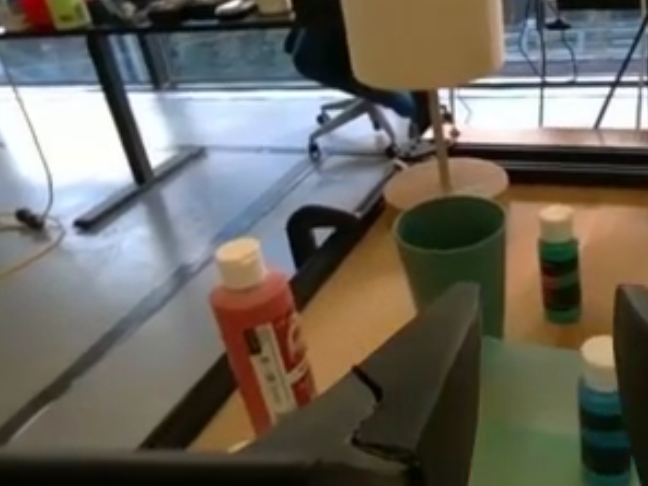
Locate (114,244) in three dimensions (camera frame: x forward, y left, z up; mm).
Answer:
(2893, 757, 4)

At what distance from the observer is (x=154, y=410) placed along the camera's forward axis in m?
1.973

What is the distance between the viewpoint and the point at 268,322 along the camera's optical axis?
46.7cm

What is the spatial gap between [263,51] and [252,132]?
0.570 meters

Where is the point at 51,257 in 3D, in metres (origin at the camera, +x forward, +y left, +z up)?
(2.880, 0.970, -0.043)

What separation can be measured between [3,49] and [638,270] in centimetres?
479.2

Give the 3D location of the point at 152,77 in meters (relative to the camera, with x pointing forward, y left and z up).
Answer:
(4.452, 0.987, 0.989)

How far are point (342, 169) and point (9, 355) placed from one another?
139.5cm

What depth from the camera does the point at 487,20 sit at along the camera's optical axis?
2.105ft

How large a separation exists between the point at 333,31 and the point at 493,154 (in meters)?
1.546

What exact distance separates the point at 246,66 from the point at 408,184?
3.457 meters

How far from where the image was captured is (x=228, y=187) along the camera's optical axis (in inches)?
124.29

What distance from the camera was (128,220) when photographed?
3.050m

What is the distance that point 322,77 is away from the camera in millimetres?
2626

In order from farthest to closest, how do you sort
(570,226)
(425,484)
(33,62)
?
(33,62), (570,226), (425,484)

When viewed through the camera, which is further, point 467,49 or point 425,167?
point 425,167

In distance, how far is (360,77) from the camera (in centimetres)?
70.5

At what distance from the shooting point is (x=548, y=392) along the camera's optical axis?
47.1cm

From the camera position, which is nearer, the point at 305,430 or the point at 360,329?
the point at 305,430

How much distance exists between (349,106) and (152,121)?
3.898 ft

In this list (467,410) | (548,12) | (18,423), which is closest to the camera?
(467,410)

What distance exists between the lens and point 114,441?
1899 mm

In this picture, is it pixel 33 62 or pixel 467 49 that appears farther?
pixel 33 62
